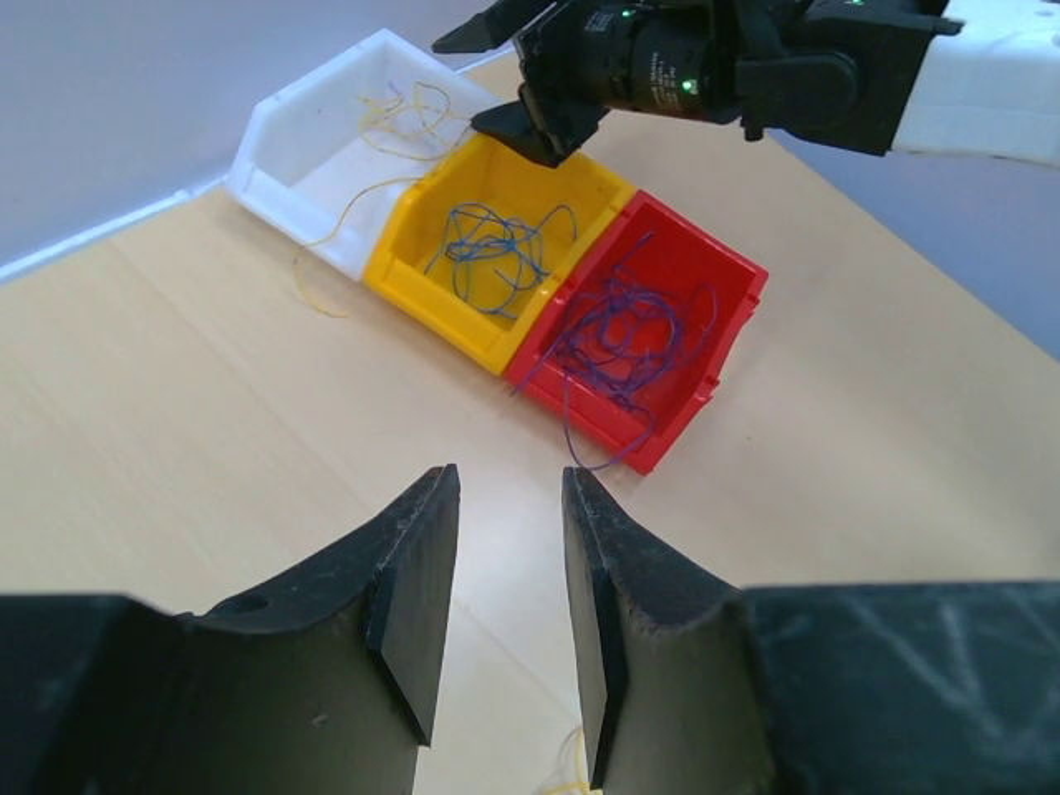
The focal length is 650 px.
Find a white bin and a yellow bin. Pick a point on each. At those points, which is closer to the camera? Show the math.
White bin: pixel (303, 161), depth ≈ 50.1 cm
Yellow bin: pixel (409, 272), depth ≈ 43.9 cm
Compare the depths: 43.9 < 50.1
Closer to the camera: yellow bin
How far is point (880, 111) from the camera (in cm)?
29.1
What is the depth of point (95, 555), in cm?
35.5
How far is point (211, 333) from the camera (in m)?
0.436
